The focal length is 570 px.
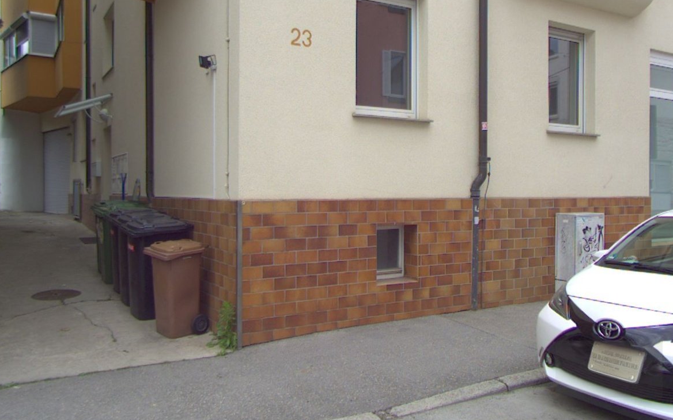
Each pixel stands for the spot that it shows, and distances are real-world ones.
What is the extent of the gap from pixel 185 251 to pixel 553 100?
6.58m

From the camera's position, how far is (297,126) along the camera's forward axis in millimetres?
5720

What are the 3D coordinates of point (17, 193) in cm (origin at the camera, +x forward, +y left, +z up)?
(1936, 1110, 57)

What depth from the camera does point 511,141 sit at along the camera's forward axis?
7.40 metres

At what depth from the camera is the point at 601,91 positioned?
834 cm

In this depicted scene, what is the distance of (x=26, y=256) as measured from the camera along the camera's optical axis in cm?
928

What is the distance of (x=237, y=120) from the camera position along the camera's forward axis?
538 centimetres

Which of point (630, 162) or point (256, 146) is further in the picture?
point (630, 162)

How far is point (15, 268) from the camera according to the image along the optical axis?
8514 millimetres

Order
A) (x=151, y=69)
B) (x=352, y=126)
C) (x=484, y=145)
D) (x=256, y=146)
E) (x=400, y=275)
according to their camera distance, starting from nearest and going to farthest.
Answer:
(x=256, y=146), (x=352, y=126), (x=400, y=275), (x=484, y=145), (x=151, y=69)

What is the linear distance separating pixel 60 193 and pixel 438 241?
1554 centimetres

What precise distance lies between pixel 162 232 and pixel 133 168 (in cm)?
336

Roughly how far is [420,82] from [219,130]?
8.11 ft

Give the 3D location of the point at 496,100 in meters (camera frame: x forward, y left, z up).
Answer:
(7.24, -2.04, 1.34)

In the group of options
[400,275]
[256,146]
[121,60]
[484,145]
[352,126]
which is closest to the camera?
[256,146]

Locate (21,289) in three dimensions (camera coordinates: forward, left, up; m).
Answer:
(7.13, 4.01, -0.98)

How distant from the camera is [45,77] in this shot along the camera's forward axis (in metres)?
16.6

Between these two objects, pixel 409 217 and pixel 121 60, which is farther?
pixel 121 60

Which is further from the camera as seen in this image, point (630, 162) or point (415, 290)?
point (630, 162)

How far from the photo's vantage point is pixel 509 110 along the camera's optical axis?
24.2 ft

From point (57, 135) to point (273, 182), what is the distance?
15613 millimetres

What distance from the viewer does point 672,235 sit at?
5555 mm

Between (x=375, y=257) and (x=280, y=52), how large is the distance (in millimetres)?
2508
